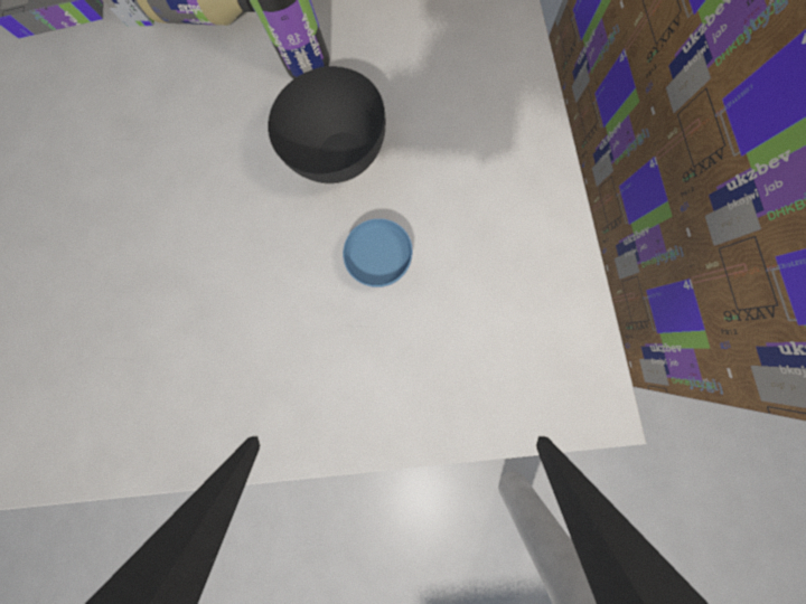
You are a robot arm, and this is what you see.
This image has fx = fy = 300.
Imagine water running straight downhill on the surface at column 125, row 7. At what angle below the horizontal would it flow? About 90°.
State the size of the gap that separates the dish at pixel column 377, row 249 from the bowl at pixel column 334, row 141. About 0.051 metres.
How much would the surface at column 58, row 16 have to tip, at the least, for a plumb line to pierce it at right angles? About 90°.
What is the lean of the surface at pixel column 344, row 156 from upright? About 90°.
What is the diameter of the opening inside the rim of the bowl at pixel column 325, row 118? About 0.135 metres.
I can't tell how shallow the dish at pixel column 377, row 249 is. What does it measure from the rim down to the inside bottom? About 0.016 metres.
